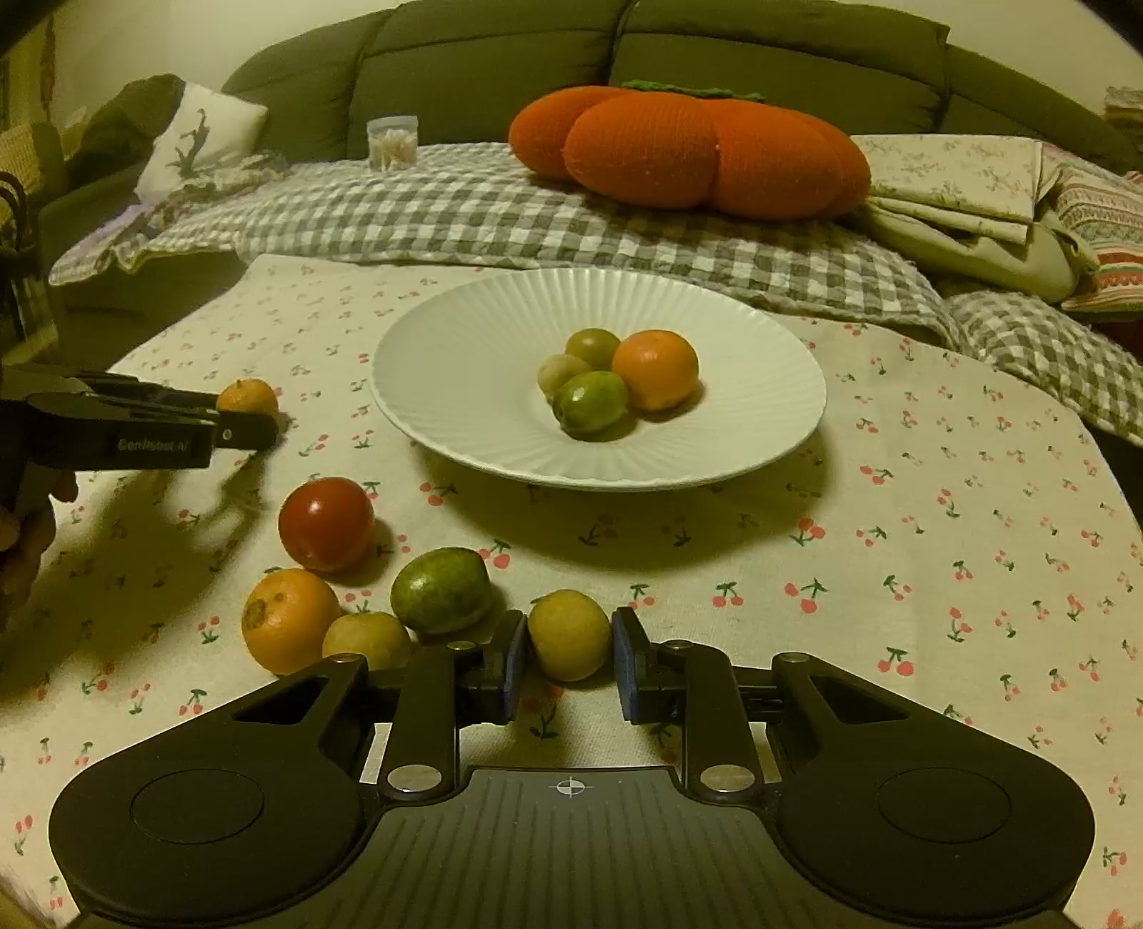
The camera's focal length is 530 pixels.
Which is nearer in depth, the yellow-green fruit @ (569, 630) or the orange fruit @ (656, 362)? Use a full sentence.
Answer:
In this photo, of the yellow-green fruit @ (569, 630) and the orange fruit @ (656, 362), the one closer to the camera is the yellow-green fruit.
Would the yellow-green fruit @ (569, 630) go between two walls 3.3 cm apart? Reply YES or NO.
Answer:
YES
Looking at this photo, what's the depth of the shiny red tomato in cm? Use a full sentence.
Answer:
The distance between the lens and the shiny red tomato is 17.1 cm.
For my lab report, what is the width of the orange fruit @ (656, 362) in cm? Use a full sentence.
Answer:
A grasp on the orange fruit @ (656, 362) requires a jaw opening of about 3.7 cm.
